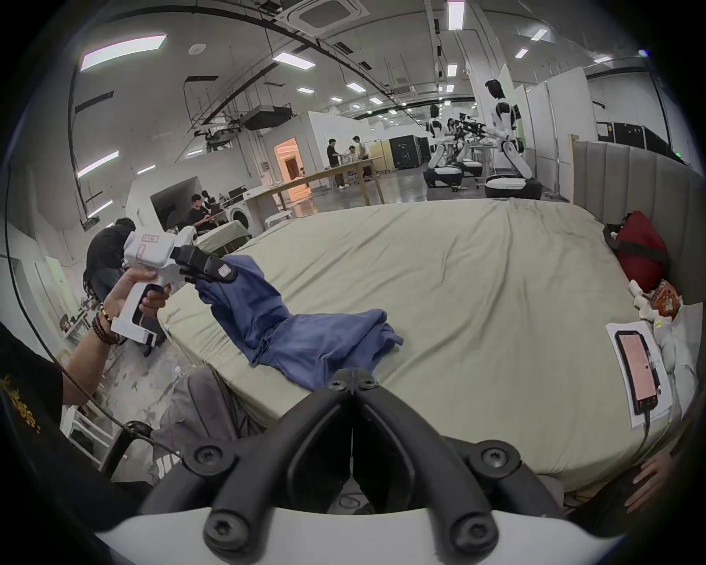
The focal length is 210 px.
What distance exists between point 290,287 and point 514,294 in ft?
1.807

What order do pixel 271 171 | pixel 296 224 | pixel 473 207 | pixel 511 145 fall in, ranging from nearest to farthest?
pixel 473 207
pixel 296 224
pixel 511 145
pixel 271 171

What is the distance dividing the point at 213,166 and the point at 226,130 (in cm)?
136.4

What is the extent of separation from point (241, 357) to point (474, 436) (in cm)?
42.8

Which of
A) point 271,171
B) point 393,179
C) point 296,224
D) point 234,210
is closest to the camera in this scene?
point 296,224

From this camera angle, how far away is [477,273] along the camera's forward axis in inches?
16.43

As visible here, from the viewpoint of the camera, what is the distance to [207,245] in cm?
171.7

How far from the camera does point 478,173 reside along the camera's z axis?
3633 millimetres

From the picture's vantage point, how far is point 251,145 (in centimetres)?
608.5

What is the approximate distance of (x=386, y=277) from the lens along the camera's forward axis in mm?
495

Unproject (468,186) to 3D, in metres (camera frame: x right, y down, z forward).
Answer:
(2.030, -1.688, 3.055)

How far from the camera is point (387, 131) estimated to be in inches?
260.66

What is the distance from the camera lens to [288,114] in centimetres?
549.5

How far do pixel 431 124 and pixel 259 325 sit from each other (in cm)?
391.0

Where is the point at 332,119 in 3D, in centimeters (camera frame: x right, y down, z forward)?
(-76.0, -616.1, 628.2)

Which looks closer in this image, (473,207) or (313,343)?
(313,343)

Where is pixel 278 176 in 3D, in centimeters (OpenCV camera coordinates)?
(-283.0, -407.0, 697.2)

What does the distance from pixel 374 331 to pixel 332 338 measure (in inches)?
2.58

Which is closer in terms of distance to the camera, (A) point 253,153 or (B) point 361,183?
(B) point 361,183

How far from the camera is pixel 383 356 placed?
30.9 centimetres

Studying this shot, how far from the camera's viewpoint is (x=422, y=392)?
0.244 m

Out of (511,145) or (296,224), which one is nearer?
(296,224)

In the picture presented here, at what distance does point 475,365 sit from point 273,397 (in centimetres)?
31.1
